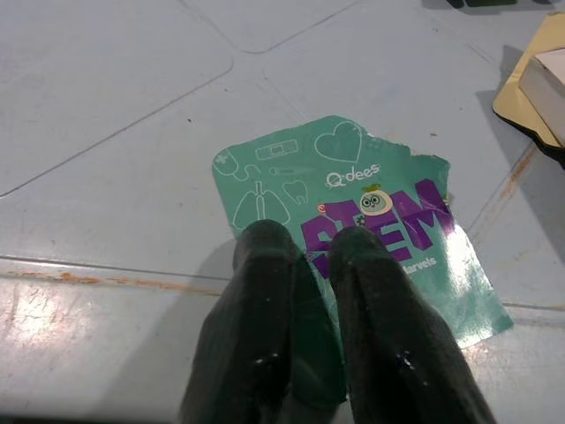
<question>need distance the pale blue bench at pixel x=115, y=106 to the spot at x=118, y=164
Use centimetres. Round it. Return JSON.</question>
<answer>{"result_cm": 3}</answer>
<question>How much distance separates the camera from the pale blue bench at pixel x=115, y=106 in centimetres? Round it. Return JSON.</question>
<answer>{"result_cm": 14}</answer>
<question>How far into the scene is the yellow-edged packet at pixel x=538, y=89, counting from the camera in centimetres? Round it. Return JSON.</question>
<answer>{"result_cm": 15}</answer>
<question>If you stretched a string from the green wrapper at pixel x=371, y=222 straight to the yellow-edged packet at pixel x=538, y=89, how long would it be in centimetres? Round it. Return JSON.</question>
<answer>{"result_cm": 10}</answer>
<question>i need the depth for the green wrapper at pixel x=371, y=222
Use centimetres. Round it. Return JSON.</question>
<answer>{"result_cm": 12}</answer>
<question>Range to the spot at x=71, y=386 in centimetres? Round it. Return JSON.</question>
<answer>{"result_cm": 9}</answer>
